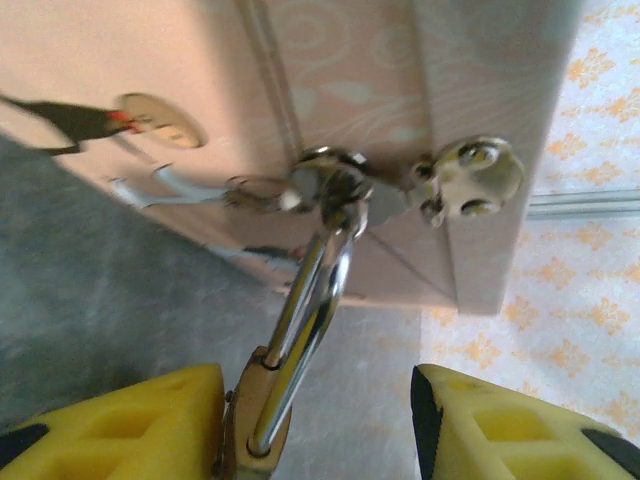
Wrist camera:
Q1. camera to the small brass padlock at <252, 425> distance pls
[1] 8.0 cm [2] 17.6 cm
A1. [1]

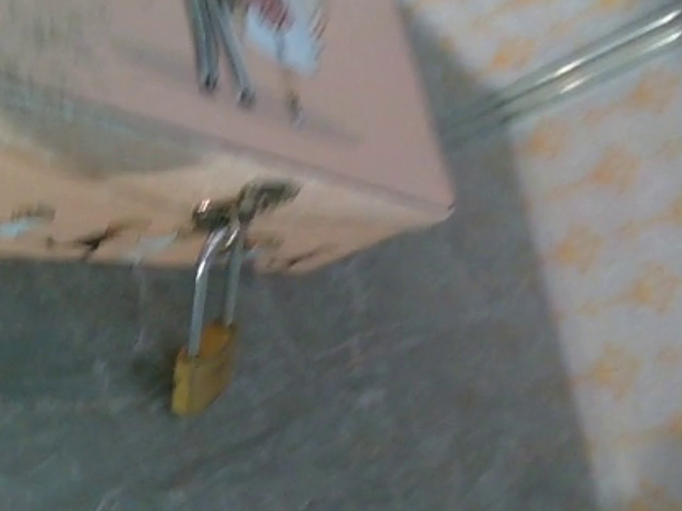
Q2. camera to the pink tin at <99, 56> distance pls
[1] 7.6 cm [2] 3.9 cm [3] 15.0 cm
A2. [3]

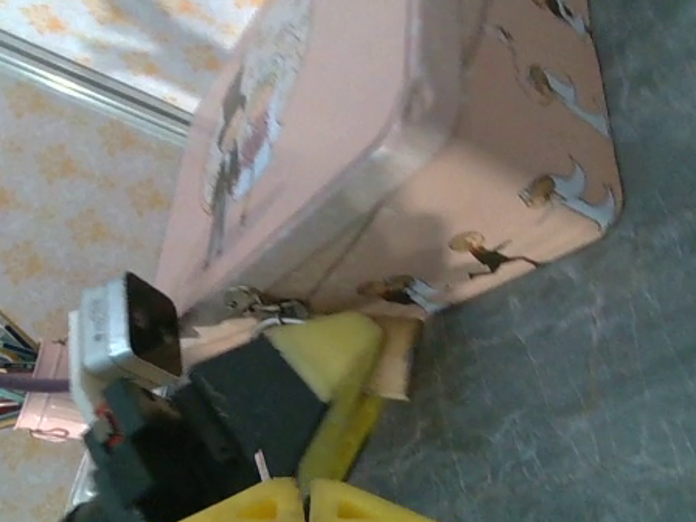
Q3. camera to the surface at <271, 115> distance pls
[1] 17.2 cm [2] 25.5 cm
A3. [2]

